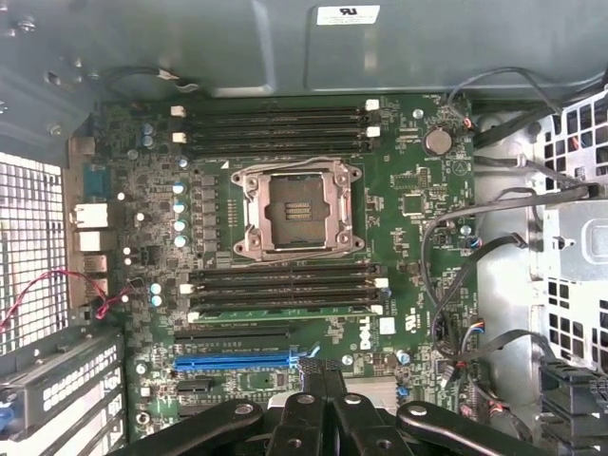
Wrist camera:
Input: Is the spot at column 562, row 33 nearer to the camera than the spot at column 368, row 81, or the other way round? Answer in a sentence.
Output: Of the spot at column 368, row 81 and the spot at column 562, row 33, the one in front from the camera's view is the spot at column 562, row 33.
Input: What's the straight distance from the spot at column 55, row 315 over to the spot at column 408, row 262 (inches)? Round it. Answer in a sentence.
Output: From the spot at column 55, row 315 to the spot at column 408, row 262 it is 10 in.
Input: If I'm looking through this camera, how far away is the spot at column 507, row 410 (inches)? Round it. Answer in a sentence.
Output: The spot at column 507, row 410 lies at roughly 12 in from the camera.
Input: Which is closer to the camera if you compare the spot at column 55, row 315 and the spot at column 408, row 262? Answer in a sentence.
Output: Looking at the spot at column 55, row 315 and the spot at column 408, row 262, what sits nearer the lens is the spot at column 55, row 315.
